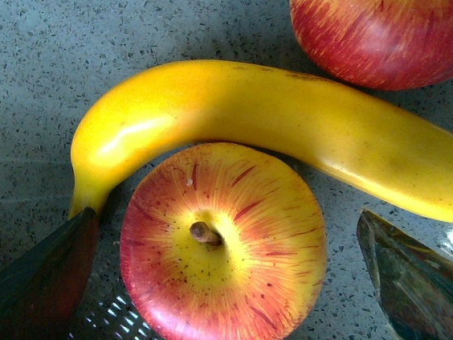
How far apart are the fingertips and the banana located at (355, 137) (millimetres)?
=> Around 58 mm.
